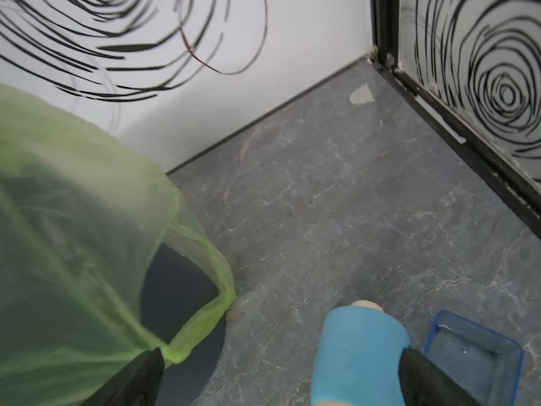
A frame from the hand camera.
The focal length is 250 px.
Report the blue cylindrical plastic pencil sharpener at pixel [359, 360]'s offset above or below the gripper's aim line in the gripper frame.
4.0 cm down.
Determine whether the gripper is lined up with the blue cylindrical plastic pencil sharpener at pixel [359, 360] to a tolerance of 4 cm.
No.
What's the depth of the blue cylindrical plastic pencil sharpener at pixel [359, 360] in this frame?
About 13.9 cm.
